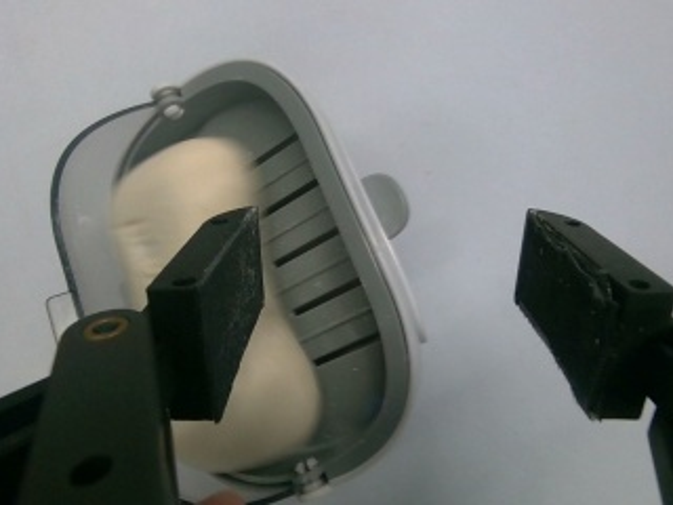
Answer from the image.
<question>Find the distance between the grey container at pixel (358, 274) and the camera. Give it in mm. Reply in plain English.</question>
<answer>That's 141 millimetres.</answer>
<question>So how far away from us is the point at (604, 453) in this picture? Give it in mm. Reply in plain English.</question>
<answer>Maybe 165 millimetres.</answer>
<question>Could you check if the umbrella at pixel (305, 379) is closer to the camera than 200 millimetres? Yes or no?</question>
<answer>I don't see any umbrella in this image.</answer>
